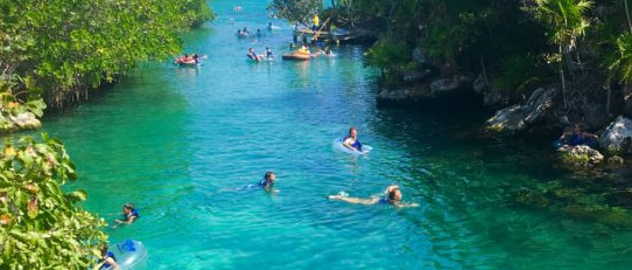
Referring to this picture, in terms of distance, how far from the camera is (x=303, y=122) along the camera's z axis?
36664mm

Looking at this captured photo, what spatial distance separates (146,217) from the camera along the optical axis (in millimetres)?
22272

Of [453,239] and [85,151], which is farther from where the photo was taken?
[85,151]

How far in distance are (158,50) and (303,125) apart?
37.0 ft

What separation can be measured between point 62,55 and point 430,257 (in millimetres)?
25128

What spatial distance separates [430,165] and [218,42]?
5704 cm

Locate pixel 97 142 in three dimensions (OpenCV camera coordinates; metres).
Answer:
(-9.95, 0.35, 33.23)

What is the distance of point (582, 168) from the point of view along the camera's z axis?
24.3 m

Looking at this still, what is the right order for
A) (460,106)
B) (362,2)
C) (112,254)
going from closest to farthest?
(112,254) < (460,106) < (362,2)

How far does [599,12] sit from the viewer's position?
93.3 ft

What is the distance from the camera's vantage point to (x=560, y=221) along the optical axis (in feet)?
64.4

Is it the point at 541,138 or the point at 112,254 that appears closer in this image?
the point at 112,254

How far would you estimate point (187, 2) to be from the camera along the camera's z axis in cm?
8026

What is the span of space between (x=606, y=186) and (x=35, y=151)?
19689mm

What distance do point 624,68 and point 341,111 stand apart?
56.7 feet

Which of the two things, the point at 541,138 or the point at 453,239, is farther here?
the point at 541,138

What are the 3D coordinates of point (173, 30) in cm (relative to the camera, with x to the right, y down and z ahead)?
(-1013, -744, 5158)

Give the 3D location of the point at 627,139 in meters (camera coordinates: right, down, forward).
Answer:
(11.95, 0.16, 25.19)

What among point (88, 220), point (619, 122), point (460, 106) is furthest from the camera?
point (460, 106)

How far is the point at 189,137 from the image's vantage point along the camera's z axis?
34362 millimetres

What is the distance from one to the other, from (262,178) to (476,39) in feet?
54.0

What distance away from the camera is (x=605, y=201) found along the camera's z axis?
2075 cm

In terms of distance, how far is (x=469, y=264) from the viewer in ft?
57.5
